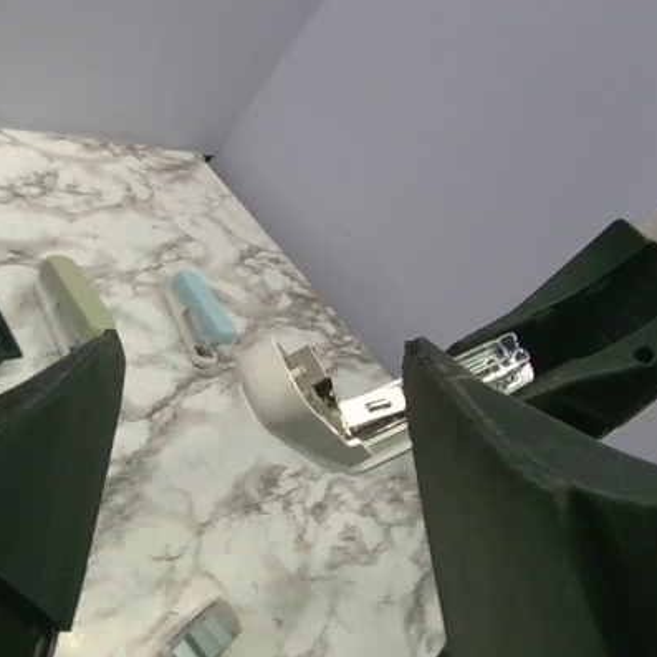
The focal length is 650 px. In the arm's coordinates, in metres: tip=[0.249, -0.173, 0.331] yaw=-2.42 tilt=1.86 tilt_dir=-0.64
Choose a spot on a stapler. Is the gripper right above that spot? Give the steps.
Stapler: pixel (348, 436)
Where the gripper would land: below the image
Gap right in the image ≈ 0.074 m
Gap up in the image ≈ 0.066 m
Image right, in the arm's axes = (cos(yaw), sin(yaw)) = (cos(-2.42), sin(-2.42)) = (-0.751, -0.661)
Image up, in the arm's axes = (-sin(yaw), cos(yaw)) = (0.661, -0.751)
Move = gap right × image right + gap up × image up = 0.074 × (-0.751, -0.661) + 0.066 × (0.661, -0.751) = (-0.012, -0.098) m
Target = tip + move = (0.249, -0.173) + (-0.012, -0.098) = (0.237, -0.271) m
Distance to move = √((-0.012)² + (-0.098)²) = 0.099 m
Lined up (within 0.02 m)? 0.099 ≥ 0.02, so no
